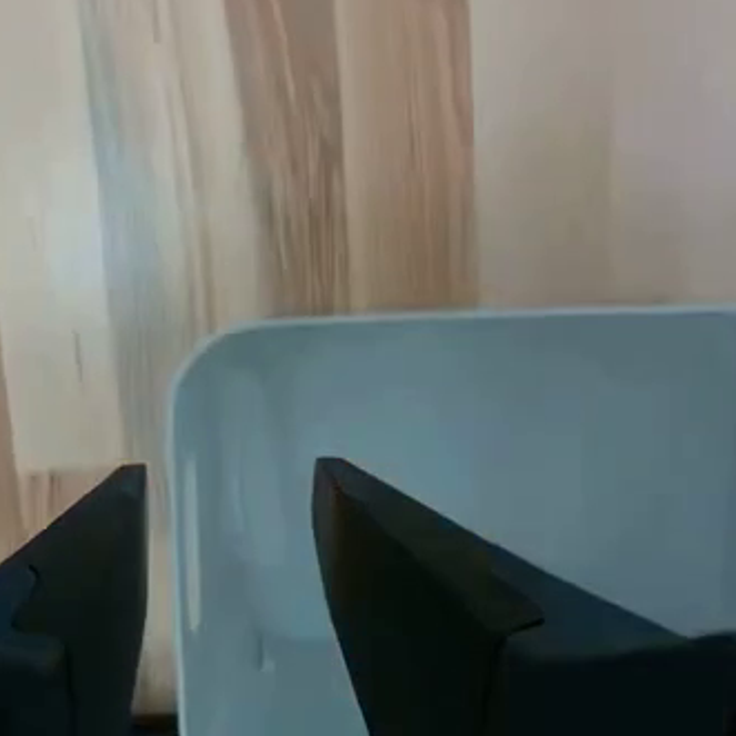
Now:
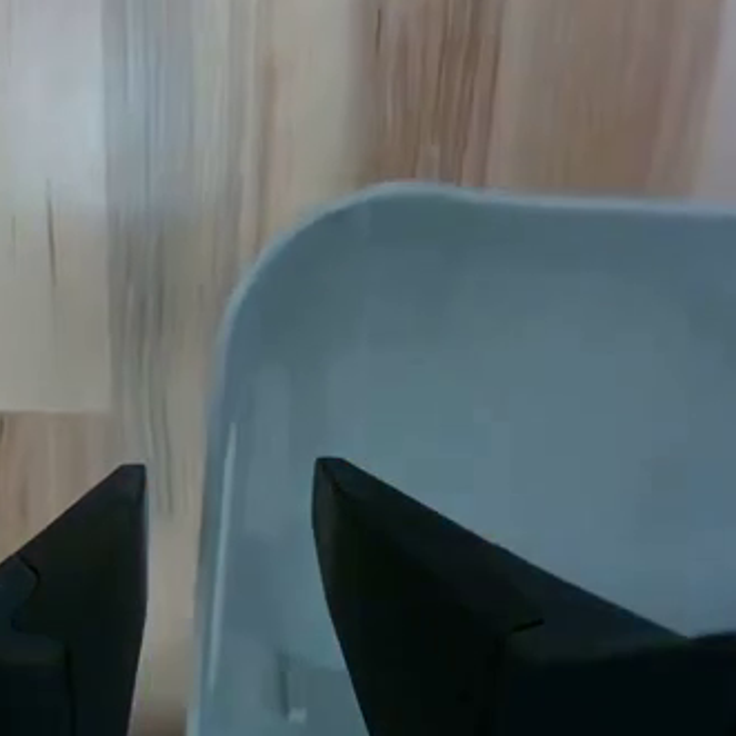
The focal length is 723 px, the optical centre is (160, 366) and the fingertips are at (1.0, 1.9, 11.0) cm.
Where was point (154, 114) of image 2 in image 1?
[136, 267]
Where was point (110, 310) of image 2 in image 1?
[118, 394]
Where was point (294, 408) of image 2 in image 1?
[241, 451]
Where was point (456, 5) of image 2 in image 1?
[315, 195]
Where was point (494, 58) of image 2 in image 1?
[343, 223]
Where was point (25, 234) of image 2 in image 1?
[61, 347]
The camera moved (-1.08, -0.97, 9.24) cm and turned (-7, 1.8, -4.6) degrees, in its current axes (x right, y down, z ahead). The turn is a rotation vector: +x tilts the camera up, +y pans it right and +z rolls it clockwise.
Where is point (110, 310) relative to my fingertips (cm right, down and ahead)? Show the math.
In image 1: (118, 394)
Lens distortion: small, but there's too little parallax to triangulate reliably
Depth by eye ~ 17.8 cm
Right of the camera = (x - centre x) * depth / focal length = (110 - 160) * 17.8 / 723 = -1.2 cm
Down from the camera = (y - centre y) * depth / focal length = (310 - 366) * 17.8 / 723 = -1.4 cm
From the fingertips = (right, down, depth) - fingertips = (-1.2, -1.4, 17.8) - (1.0, 1.9, 11.0) = (-2.2, -3.3, 6.8) cm
Between the fingers? no
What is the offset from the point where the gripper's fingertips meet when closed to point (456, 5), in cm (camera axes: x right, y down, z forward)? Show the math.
In image 1: (315, 195)
Lens distortion: small
Corrected for the turn = (315, 195) rotated by (7, -1.8, 4.6) degrees = (314, 113)
Disparity in x = 314 - 456 = -142 px
Pixels from centre = 314 - 160 = 154 px
Depth = (focal length * move right - pixels from centre * move ahead) / disparity = (723 * (-1.08) - 154 * 9.24) / (-142) = (-780.84 - 1422.96) / (-142) = -2203.8 / (-142) = 15.5 cm
Right of the camera = (x - centre x) * depth / focal length = (456 - 160) * 15.5 / 723 = 6.3 cm
Down from the camera = (y - centre y) * depth / focal length = (5 - 366) * 15.5 / 723 = -7.7 cm
From the fingertips = (right, down, depth) - fingertips = (6.3, -7.7, 15.5) - (1.0, 1.9, 11.0) = (5.3, -9.6, 4.5) cm
Between the fingers? no
